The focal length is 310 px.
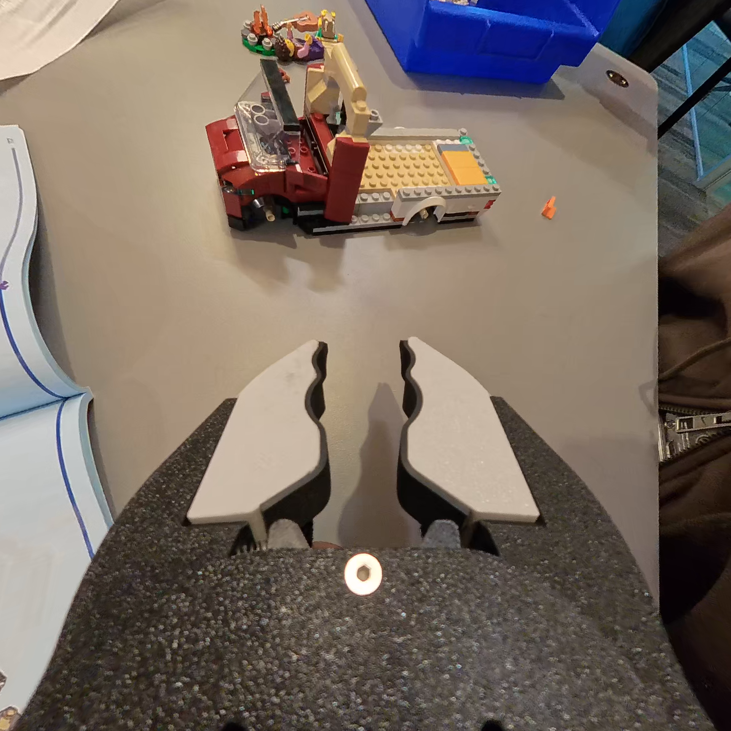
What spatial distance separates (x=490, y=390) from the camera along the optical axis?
0.617ft

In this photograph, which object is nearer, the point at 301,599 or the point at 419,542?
the point at 301,599

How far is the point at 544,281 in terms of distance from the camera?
234mm

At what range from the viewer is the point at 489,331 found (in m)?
0.204

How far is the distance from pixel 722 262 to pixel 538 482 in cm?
27.9

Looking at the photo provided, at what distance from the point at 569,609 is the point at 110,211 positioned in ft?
0.806

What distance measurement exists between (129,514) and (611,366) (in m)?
0.274

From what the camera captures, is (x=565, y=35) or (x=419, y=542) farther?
(x=565, y=35)

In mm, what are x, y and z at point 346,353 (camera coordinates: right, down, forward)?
(-11, -7, 174)

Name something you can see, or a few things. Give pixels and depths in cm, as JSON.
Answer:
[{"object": "blue bin", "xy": [494, 36], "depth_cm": 27.0}, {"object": "open instruction booklet", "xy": [24, 395], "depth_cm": 11.6}, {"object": "grey table", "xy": [157, 276], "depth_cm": 16.4}]

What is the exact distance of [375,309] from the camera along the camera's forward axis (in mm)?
190

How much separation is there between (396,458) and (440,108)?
12.50 inches

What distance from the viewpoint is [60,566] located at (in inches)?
4.18

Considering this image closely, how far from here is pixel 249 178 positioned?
0.157 m

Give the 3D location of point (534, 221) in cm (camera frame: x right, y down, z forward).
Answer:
(14.3, -12.1, 25.8)

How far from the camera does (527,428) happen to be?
83 millimetres

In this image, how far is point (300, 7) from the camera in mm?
290

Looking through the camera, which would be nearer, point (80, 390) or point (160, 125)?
point (80, 390)
